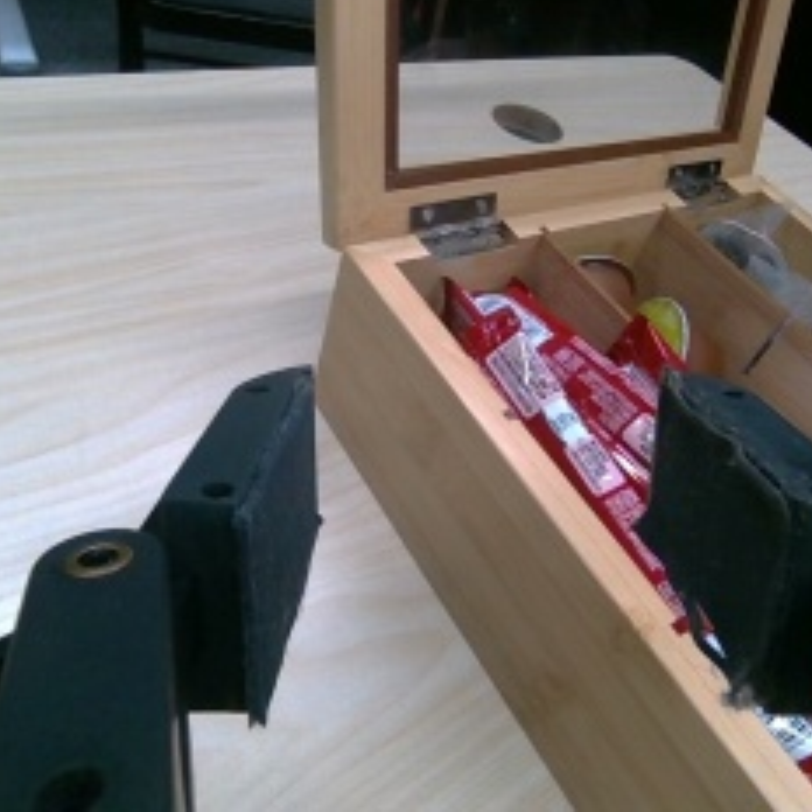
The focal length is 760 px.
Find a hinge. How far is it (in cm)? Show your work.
Pixel: (456, 225)
Endpoints: (454, 199), (463, 255)
Apparent size = sqrt((463 - 454)^2 + (255 - 199)^2) = 57 px
True size ≈ 2.1 cm
Depth = focal length * true size / apparent size = 760 * 2.1 / 57 = 28.0 cm
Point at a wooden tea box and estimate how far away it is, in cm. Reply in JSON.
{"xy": [512, 166], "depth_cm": 27.8}
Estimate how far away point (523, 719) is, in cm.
22.7
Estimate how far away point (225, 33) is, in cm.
105.0
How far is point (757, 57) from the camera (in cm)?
33.2
